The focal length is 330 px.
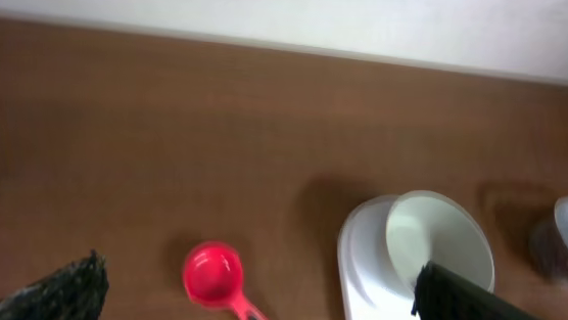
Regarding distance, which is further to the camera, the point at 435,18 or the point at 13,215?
the point at 435,18

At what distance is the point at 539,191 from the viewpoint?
0.555 m

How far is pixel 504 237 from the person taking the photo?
48.4cm

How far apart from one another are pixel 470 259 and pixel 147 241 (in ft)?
1.153

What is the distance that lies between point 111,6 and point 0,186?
29.4 centimetres

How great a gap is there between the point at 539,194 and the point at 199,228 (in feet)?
1.771

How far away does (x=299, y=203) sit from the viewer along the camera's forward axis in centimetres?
42.7

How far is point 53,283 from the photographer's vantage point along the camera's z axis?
0.071 m

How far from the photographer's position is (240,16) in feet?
1.703

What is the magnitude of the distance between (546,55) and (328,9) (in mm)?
470

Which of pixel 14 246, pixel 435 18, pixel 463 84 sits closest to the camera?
pixel 14 246

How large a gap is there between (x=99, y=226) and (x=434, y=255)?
14.81 inches

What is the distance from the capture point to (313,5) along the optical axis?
520 mm

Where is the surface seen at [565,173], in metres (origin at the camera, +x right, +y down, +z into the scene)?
(0.489, 0.023, 0.598)

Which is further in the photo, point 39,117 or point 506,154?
point 506,154

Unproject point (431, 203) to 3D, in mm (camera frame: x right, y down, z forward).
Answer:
(166, 50, 381)

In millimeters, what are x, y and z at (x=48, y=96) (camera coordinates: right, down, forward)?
(-307, -83, 414)

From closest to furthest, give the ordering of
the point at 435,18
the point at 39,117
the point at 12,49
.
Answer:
the point at 39,117 < the point at 12,49 < the point at 435,18

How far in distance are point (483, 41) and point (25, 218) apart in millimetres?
756

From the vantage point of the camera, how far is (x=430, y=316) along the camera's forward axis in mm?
94

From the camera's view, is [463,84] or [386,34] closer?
[386,34]

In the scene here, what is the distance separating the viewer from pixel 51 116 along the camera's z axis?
40.1 cm

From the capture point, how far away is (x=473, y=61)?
66.8cm
